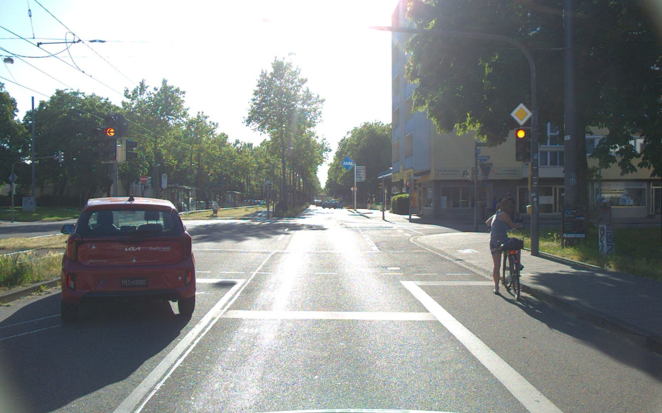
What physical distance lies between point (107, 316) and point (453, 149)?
4020cm

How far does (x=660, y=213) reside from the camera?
4657cm

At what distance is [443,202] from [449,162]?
335 cm

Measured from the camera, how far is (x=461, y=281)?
35.1 ft

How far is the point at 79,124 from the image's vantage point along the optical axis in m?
68.4

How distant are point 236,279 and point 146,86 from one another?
1779 inches

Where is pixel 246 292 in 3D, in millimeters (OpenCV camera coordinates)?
(-1533, 1441, 9460)

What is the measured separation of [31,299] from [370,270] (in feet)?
22.0

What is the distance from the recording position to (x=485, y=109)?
1981 cm

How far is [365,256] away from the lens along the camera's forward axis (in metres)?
15.3

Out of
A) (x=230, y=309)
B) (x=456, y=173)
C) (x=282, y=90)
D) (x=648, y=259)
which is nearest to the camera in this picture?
(x=230, y=309)

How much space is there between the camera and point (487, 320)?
726 centimetres

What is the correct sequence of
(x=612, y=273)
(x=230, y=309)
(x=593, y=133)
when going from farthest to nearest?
(x=593, y=133)
(x=612, y=273)
(x=230, y=309)

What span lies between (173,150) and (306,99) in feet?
46.2

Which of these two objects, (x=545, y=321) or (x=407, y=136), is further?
(x=407, y=136)

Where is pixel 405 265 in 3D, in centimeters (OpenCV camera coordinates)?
(167, 142, 1337)

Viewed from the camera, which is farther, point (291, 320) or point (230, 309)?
point (230, 309)

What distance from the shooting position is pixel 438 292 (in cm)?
941

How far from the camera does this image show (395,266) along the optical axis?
13044mm

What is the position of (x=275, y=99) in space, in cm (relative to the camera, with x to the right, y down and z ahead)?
(-582, -943, 5304)

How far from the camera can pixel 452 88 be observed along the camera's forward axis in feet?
55.1

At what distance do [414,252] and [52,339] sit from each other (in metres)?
11.6
